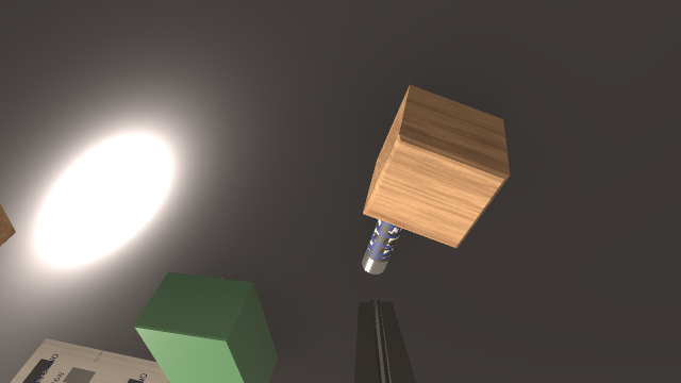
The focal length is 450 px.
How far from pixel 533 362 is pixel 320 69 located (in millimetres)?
183

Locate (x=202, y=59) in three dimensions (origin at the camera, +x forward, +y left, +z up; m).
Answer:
(0.158, 0.049, 0.047)

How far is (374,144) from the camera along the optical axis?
165 mm

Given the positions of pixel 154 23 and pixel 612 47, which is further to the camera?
pixel 154 23

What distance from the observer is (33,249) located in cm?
26.4

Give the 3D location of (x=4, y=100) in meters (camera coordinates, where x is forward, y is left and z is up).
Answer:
(0.192, 0.145, 0.039)

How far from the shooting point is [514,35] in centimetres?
13.1

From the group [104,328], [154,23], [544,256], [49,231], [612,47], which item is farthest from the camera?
[104,328]

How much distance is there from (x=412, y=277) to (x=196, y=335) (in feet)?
0.350

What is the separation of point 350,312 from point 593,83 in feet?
0.512

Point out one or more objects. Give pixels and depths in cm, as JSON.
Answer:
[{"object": "battery", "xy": [380, 247], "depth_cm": 18.4}, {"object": "block", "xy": [437, 167], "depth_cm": 12.6}]

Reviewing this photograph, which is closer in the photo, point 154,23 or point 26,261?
point 154,23

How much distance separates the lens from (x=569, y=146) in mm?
149

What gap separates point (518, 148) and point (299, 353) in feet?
0.613

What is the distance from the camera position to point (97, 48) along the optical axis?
0.165 m

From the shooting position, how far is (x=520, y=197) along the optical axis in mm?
166

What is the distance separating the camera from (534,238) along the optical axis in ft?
0.581

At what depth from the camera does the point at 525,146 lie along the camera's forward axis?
15.3cm
